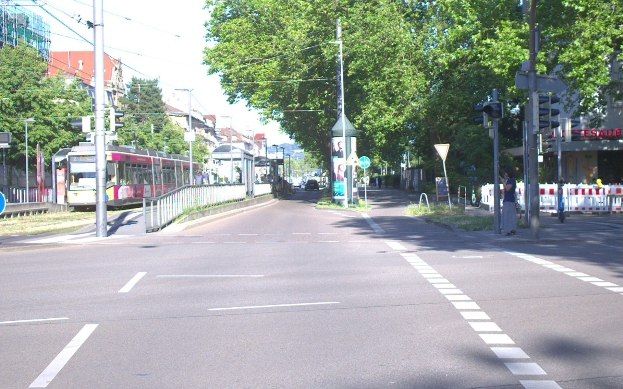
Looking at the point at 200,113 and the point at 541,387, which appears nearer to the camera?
the point at 541,387

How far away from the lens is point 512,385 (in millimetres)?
7774

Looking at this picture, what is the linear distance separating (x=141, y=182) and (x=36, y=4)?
30739mm

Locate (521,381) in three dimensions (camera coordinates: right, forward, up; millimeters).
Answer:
(1518, 7969, -1357)

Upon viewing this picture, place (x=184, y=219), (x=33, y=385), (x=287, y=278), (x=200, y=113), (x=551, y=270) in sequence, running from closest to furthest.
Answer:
1. (x=33, y=385)
2. (x=287, y=278)
3. (x=551, y=270)
4. (x=184, y=219)
5. (x=200, y=113)

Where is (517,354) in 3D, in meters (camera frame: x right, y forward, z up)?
(1.68, 9.01, -1.32)

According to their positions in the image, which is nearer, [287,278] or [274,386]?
[274,386]

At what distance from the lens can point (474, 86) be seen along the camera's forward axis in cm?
6499

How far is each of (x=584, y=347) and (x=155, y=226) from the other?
2175 centimetres

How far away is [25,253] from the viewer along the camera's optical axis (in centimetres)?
2103

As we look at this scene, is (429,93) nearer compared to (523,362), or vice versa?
(523,362)

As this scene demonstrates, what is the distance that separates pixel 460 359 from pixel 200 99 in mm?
32619

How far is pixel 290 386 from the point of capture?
7.63m

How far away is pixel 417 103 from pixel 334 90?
10.5m

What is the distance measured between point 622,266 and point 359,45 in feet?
163

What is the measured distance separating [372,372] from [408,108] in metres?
60.4

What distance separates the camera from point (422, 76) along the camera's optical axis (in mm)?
65972

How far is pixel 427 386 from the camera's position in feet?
25.2

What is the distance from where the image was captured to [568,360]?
872 centimetres

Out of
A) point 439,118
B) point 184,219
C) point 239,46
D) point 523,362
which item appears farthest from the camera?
point 239,46

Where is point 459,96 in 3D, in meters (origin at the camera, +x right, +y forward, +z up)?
(8.75, 64.91, 5.44)

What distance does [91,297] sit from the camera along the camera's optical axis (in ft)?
42.1

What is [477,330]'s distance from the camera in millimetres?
10168
